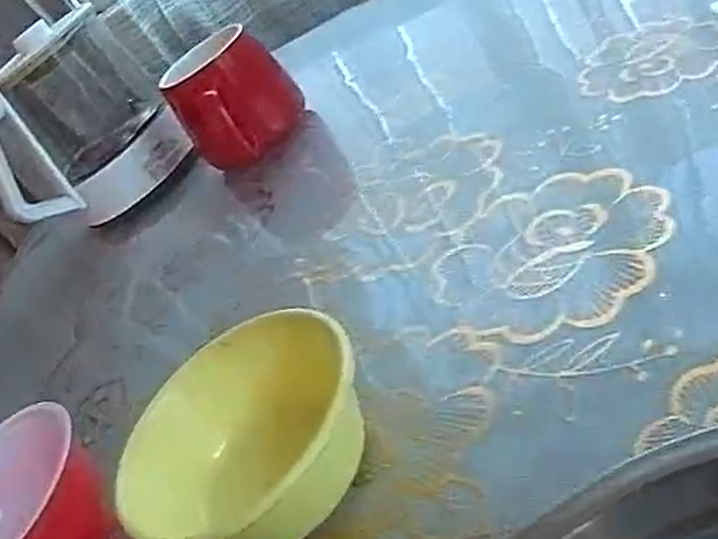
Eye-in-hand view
Question: Pushing the red mug near (x=226, y=90) from its left side in the image, would it travel toward the middle or the edge of the photo?
A) the middle
B) the edge
Answer: A

Question: Would lifting the yellow bowl near (x=249, y=444) straight up in the picture leave it on the left side of the image?
A) yes
B) no
Answer: A

